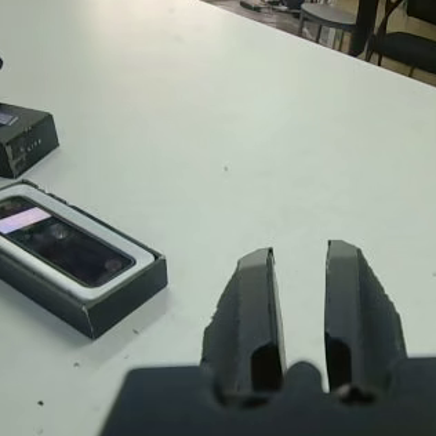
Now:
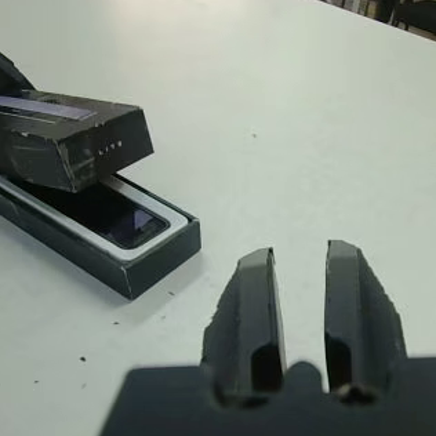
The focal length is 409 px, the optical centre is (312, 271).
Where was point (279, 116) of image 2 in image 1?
[251, 149]
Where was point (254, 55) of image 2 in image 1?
[227, 88]
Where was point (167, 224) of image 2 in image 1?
[133, 261]
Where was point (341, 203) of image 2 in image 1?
[310, 236]
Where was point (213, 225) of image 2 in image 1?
[180, 262]
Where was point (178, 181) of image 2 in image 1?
[147, 215]
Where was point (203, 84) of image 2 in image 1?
[176, 117]
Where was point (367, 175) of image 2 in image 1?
[337, 208]
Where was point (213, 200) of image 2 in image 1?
[182, 234]
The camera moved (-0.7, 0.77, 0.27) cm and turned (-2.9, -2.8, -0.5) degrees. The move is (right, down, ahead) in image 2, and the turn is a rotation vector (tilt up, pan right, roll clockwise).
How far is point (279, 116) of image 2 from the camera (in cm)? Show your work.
Same point in image 1: (251, 149)
Lens distortion: small
Without the rotation = (251, 149) rotated by (2.9, 2.8, 0.5) degrees = (272, 126)
Shift in y = 126 - 116 = 10 px
Pixels from centre = 126 - 271 = -145 px
Depth = (focal length × move down - pixels from centre × move ahead) / shift = (409 × 0.77 - (-145) × 0.27) / 10 = (314.93 - (-39.15)) / 10 = 354.08 / 10 = 35.4 cm
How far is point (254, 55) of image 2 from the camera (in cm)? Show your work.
Same point in image 1: (227, 88)
Lens distortion: small
Without the rotation = (227, 88) rotated by (2.9, 2.8, 0.5) degrees = (248, 64)
Shift in y = 64 - 55 = 9 px, too small to triangulate
Estimated depth ≈ 44.8 cm
